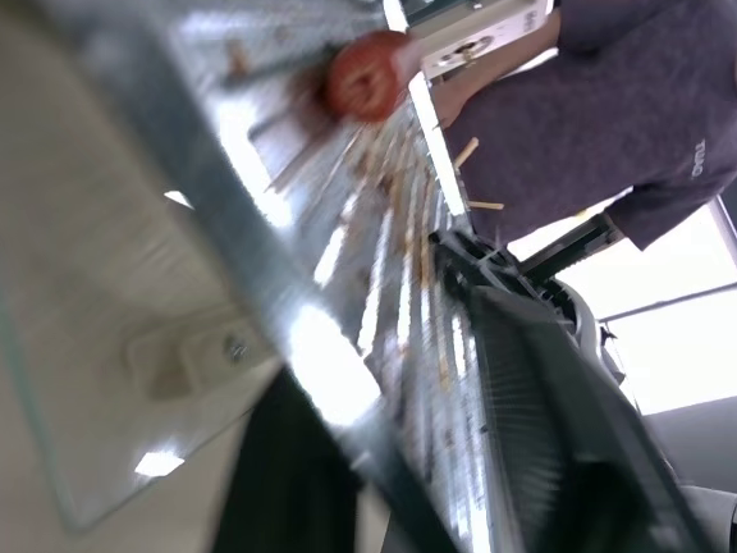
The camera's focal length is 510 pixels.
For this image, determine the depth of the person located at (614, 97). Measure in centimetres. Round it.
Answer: 84 centimetres.
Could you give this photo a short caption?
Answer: A gripper reaches over a shiny metal grill of rollers while someone stands nearby.
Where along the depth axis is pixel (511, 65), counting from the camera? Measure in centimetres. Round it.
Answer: 87 centimetres.
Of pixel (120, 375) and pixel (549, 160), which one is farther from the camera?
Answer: Pixel (549, 160).
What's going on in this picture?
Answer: A tilted, blurry view shows a black gripper over a row of shiny metal rollers with a round reddish item on them, a clear panel on one side and a person in a dark purple-grey T-shirt on the other.
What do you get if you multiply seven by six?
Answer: Seven times six is 42.
